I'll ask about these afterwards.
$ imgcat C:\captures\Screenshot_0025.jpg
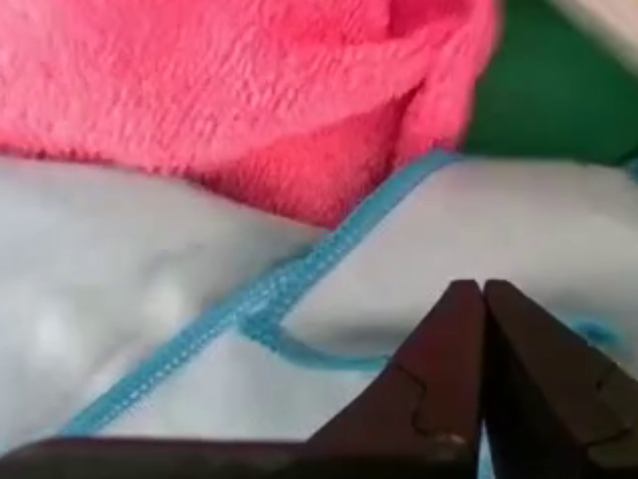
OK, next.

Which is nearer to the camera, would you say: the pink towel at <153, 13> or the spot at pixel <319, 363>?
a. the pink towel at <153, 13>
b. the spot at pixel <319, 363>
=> a
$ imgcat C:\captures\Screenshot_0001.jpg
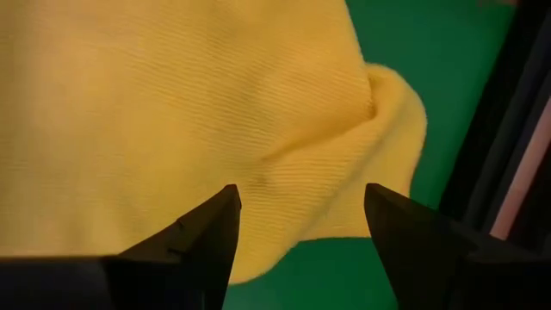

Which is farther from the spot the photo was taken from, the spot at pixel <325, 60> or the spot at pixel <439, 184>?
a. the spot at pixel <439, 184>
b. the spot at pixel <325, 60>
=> a
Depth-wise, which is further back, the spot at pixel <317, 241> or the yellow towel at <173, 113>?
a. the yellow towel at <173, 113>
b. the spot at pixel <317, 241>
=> b
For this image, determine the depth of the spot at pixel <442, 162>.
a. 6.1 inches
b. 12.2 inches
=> a
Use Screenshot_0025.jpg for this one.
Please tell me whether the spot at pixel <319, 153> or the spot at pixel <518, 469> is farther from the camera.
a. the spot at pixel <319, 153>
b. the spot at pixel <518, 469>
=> a
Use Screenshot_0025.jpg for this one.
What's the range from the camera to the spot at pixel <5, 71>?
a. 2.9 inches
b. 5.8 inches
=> b
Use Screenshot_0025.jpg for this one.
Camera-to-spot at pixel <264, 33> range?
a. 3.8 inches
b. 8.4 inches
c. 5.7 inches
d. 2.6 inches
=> c
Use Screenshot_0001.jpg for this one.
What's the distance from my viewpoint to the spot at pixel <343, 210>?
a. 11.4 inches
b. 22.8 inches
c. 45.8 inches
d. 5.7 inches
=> d
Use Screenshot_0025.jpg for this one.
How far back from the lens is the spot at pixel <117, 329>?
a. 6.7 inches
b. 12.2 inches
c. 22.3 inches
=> a
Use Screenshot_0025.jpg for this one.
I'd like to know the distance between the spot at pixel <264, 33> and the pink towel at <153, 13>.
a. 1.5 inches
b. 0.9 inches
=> b
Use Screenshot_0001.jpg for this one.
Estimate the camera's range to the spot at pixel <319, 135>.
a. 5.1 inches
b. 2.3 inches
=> a
